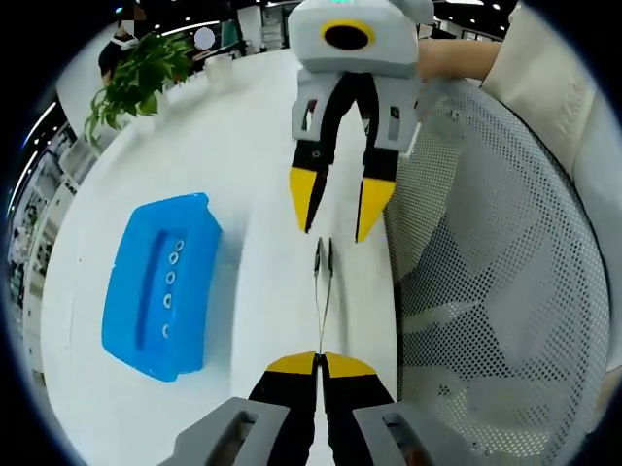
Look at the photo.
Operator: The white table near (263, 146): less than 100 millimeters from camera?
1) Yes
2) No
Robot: 2
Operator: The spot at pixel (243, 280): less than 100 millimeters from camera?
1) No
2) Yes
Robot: 1
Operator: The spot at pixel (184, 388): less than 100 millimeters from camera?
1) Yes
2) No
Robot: 2
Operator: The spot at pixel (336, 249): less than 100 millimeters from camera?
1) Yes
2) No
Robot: 2
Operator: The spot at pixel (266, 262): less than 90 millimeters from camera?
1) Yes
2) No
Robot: 2
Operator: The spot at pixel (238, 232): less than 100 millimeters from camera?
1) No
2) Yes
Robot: 1
